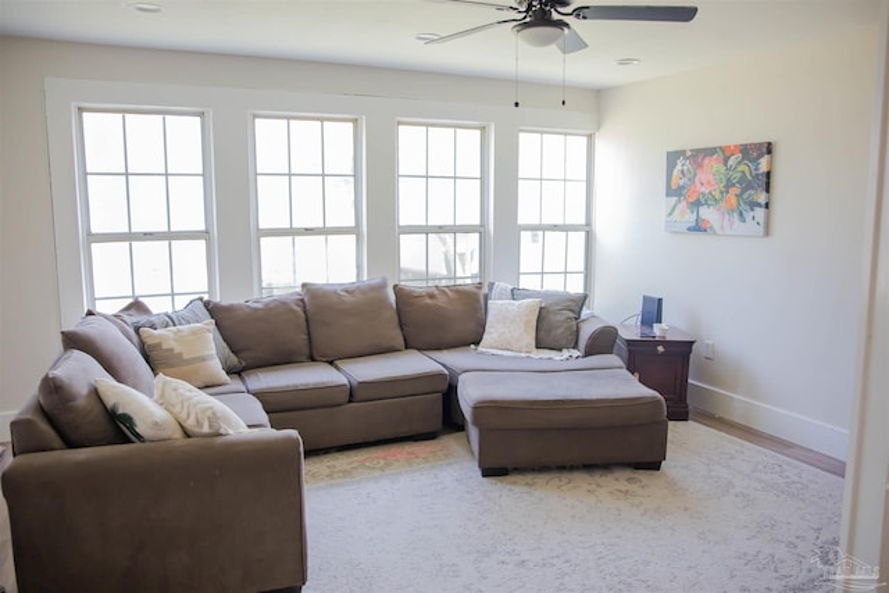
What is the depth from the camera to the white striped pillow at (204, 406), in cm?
232.6
